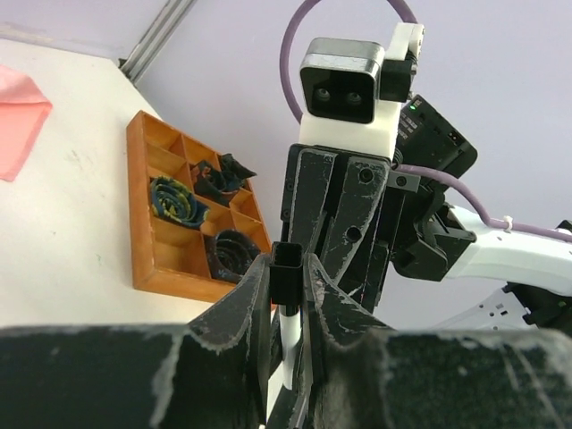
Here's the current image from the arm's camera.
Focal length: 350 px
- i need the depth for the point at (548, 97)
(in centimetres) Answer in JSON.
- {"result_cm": 61.1}
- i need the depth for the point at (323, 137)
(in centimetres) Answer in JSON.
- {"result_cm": 21.1}
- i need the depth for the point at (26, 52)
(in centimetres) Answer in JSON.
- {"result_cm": 56.5}
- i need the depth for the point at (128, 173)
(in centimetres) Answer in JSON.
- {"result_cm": 56.7}
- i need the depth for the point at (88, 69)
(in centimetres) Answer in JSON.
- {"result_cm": 66.7}
